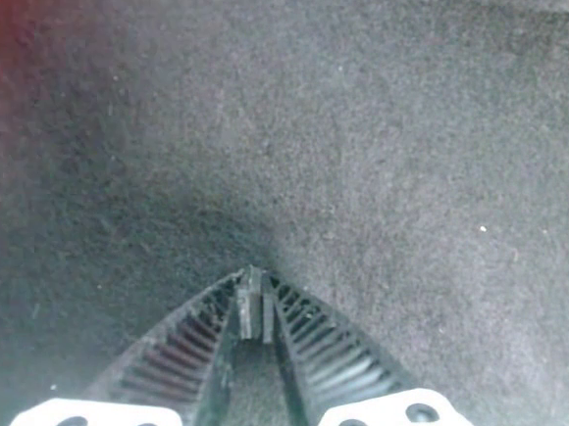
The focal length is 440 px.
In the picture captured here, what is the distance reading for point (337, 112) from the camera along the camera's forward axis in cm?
13.0

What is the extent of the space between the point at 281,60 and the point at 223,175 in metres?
0.04

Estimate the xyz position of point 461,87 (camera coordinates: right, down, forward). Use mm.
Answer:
(53, -38, 131)

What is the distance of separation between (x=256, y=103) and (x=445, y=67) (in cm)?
5.7

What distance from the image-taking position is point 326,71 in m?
0.13

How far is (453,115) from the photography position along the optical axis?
131 millimetres

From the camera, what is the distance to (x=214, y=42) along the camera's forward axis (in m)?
0.13

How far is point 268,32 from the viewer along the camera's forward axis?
130 mm

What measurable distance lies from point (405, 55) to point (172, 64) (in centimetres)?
6.9

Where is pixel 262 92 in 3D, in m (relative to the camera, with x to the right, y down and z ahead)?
(-0.006, -0.035, 0.130)

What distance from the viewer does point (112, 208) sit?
0.419 feet

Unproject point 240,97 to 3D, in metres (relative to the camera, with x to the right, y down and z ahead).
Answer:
(-0.013, -0.034, 0.129)

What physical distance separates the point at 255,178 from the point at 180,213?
0.02 metres

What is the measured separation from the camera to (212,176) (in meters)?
0.13

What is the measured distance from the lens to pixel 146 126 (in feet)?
0.42

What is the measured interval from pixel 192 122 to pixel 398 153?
0.200 feet

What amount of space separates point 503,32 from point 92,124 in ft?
0.40

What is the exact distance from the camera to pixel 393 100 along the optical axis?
0.429ft
